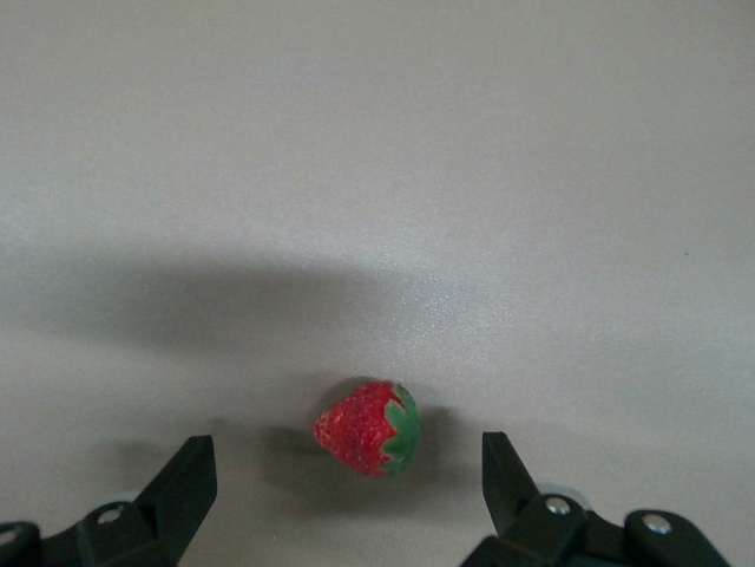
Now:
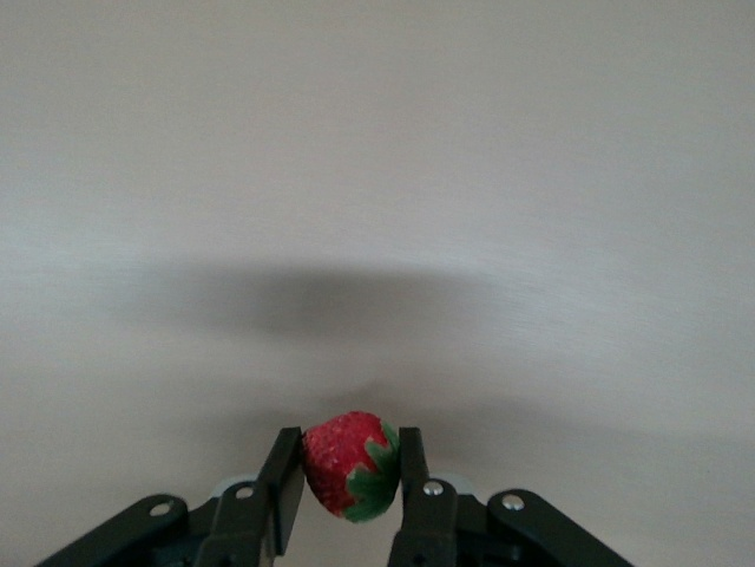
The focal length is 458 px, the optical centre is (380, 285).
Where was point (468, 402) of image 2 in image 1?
[229, 397]
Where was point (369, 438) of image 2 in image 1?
moved
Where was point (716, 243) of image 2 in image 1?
[523, 232]
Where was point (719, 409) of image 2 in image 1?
[512, 413]
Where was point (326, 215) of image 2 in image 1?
[66, 148]
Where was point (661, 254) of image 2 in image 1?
[466, 238]
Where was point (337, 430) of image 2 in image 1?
moved
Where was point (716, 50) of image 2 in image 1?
[536, 27]
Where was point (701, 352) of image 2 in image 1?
[499, 350]
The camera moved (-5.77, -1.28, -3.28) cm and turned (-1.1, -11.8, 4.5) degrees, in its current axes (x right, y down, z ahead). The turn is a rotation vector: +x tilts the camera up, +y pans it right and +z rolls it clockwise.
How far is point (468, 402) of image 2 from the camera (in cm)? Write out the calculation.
In image 1: (229, 397)
Lens distortion: small
Corrected for the turn = (229, 397) rotated by (1.1, 11.8, -4.5) degrees = (337, 391)
Shift in x = 337 - 468 = -131 px
Pixels from centre = 337 - 380 = -43 px
Depth = (focal length * move right - pixels from centre * move ahead) / shift = (458 * (-5.77) - (-43) * (-3.28)) / (-131) = (-2642.66 - 141.04) / (-131) = -2783.7 / (-131) = 21.2 cm
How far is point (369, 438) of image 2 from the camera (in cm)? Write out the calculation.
In image 1: it moved, so can't triangulate
Depth ~ 13.6 cm
